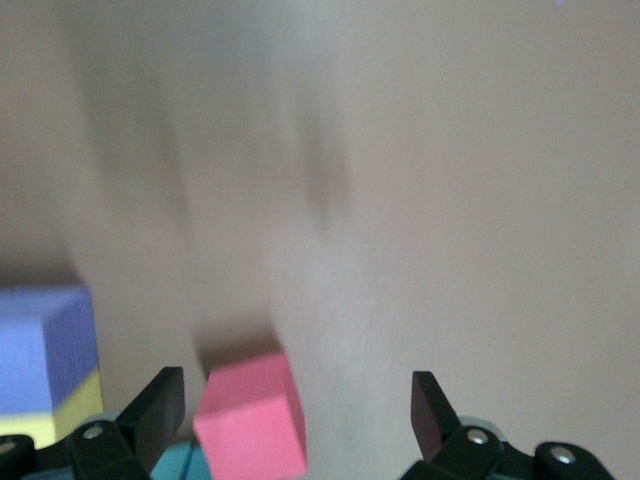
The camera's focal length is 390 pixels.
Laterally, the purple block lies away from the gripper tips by 15 centimetres left.
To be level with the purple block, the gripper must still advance 6 centimetres.
